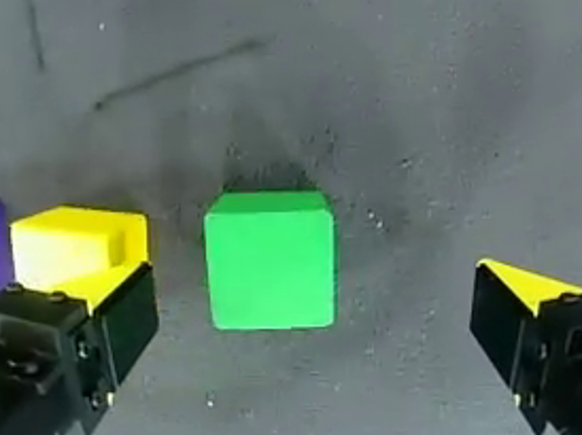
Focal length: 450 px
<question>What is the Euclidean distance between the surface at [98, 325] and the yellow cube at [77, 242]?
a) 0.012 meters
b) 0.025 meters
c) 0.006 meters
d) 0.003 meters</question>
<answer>b</answer>
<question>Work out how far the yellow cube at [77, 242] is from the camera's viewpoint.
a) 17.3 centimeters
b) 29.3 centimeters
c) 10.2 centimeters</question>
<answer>c</answer>
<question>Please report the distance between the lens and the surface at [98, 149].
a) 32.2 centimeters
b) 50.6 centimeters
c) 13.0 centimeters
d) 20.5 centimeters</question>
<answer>c</answer>
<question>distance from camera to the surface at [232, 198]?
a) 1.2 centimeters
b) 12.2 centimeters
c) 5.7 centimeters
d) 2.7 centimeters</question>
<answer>b</answer>
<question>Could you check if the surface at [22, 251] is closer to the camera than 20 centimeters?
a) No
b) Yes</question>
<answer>b</answer>
